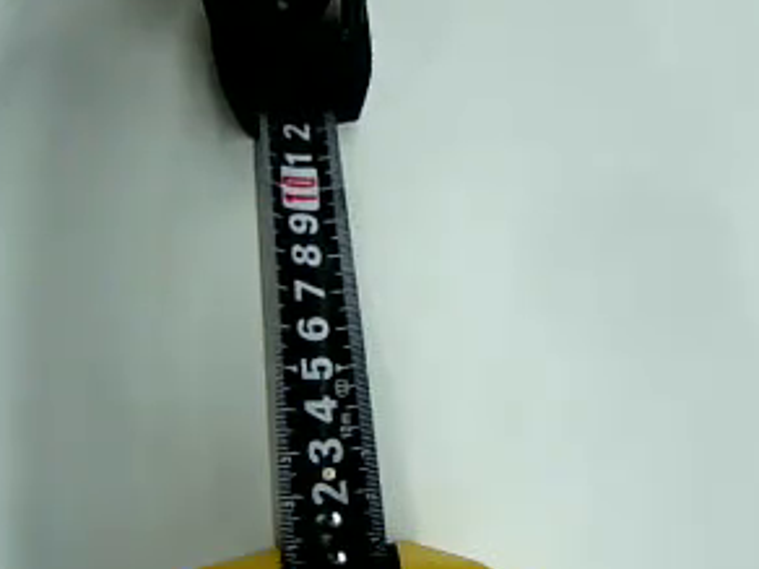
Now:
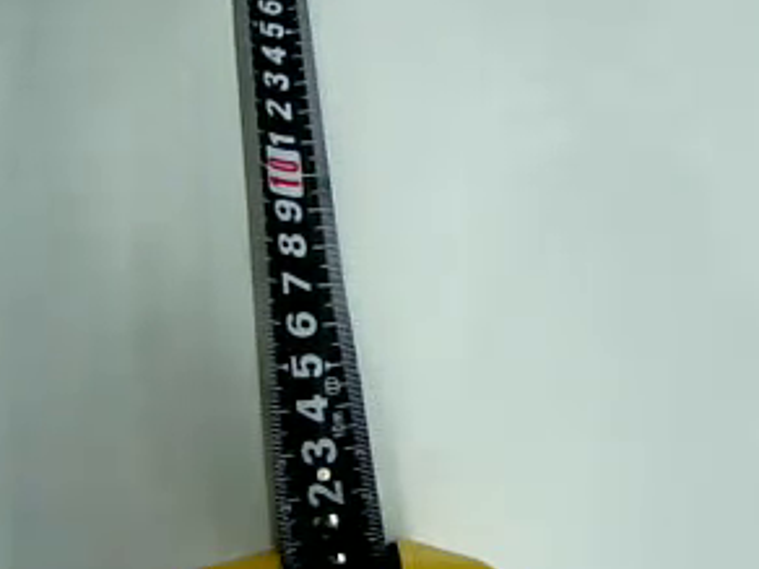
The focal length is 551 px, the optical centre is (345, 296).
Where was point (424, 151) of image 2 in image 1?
[479, 535]
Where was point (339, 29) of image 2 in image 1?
[388, 361]
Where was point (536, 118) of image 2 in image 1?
[607, 477]
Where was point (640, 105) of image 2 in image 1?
[721, 433]
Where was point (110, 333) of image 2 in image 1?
out of view
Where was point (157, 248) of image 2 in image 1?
out of view
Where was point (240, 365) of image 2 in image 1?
out of view
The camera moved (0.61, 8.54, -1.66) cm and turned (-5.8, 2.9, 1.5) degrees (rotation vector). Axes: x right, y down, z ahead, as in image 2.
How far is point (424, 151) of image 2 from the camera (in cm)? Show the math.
In image 1: (479, 535)
Lens distortion: too large to triangulate
Depth ≈ 14.8 cm
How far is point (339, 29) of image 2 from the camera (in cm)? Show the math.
In image 1: (388, 361)
Lens distortion: too large to triangulate
Depth ≈ 15.7 cm
